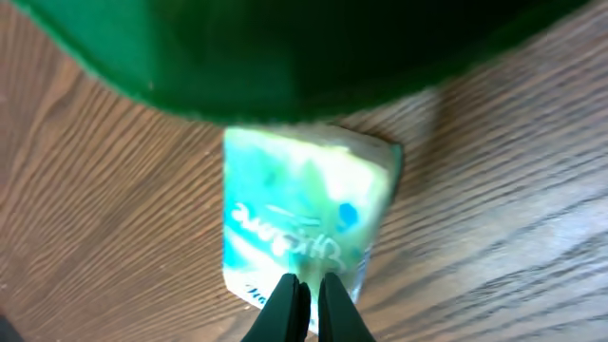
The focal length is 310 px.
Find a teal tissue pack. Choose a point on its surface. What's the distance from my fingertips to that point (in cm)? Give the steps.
Where the fingertips would meet: at (301, 280), depth ≈ 9.5 cm
Teal tissue pack: at (311, 174), depth ≈ 9.1 cm
Forward = object depth − fingertip depth = 9.1 − 9.5 = -0.4 cm
Right of the fingertips ≈ 0.3 cm
Down from the fingertips ≈ -3.3 cm
Straight-line distance = √(forward² + right² + down²) = √((-0.4)² + 0.3² + (-3.3)²) = 3.3 cm
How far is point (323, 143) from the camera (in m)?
0.090
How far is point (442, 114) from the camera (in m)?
0.093
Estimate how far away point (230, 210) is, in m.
0.107
